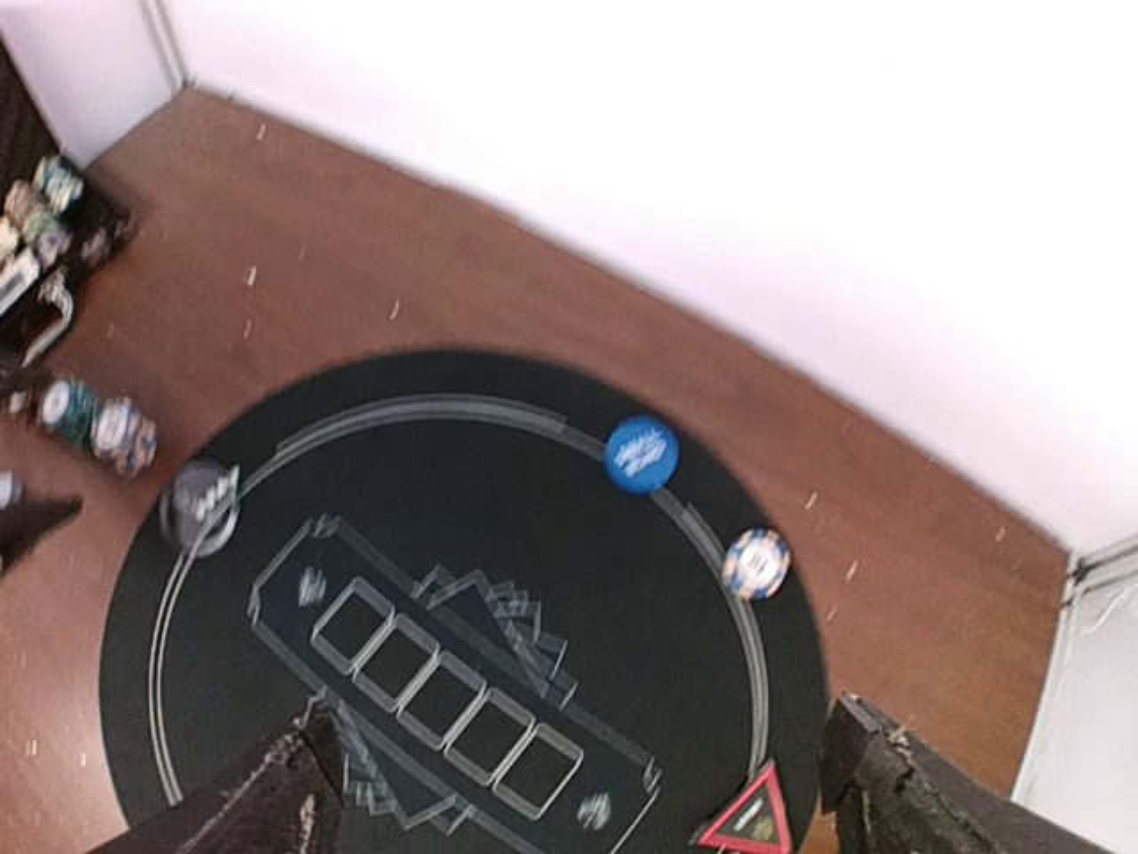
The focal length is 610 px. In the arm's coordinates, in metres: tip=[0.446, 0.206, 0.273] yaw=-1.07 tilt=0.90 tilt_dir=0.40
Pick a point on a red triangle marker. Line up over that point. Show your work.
Red triangle marker: at (753, 826)
Where the gripper would land: (536, 722)
Offset right in the picture ~ 0.128 m
Offset up in the picture ~ -0.074 m
Picture right, in the arm's axes = (cos(yaw), sin(yaw)) = (cos(-1.07), sin(-1.07)) = (0.480, -0.877)
Picture up, in the arm's axes = (-sin(yaw), cos(yaw)) = (0.877, 0.480)
Move = offset right * picture right + offset up * picture up = 0.128 * (0.480, -0.877) + (-0.074) * (0.877, 0.480) = (-0.003, -0.148) m
Target = tip + move = (0.446, 0.206) + (-0.003, -0.148) = (0.443, 0.058) m
Distance to move = sqrt((-0.003)**2 + (-0.148)**2) = 0.148 m
Lined up before moving (within 0.02 m)? 0.148 >= 0.02, so no
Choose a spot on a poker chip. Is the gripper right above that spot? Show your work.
Poker chip: at (756, 564)
Where the gripper would land: (536, 722)
Offset right in the picture ~ 0.138 m
Offset up in the picture ~ 0.093 m
Picture right, in the arm's axes = (cos(yaw), sin(yaw)) = (cos(-1.07), sin(-1.07)) = (0.480, -0.877)
Picture up, in the arm's axes = (-sin(yaw), cos(yaw)) = (0.877, 0.480)
Move = offset right * picture right + offset up * picture up = 0.138 * (0.480, -0.877) + 0.093 * (0.877, 0.480) = (0.148, -0.076) m
Target = tip + move = (0.446, 0.206) + (0.148, -0.076) = (0.594, 0.130) m
Distance to move = sqrt(0.148**2 + (-0.076)**2) = 0.166 m
Lined up (within 0.02 m)? 0.166 >= 0.02, so no
